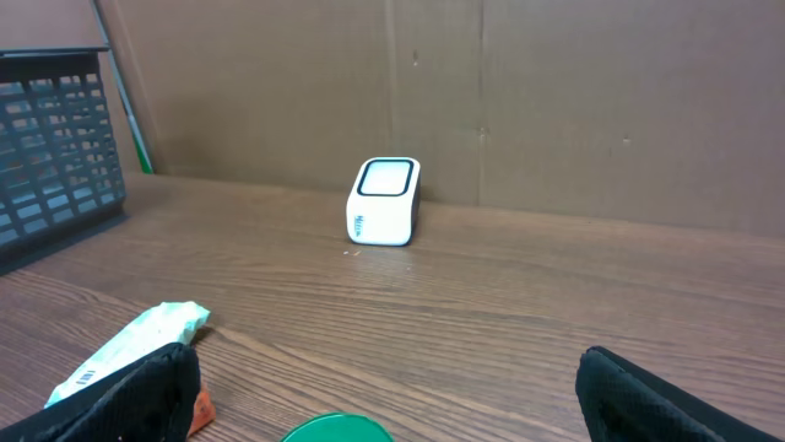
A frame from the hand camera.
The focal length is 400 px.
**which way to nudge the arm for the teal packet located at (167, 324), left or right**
I'm going with left.

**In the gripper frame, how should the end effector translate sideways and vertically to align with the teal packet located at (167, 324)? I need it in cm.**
Move 21.0 cm to the left and 17.3 cm down.

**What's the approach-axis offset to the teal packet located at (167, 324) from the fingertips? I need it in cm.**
Around 22.4 cm to go.

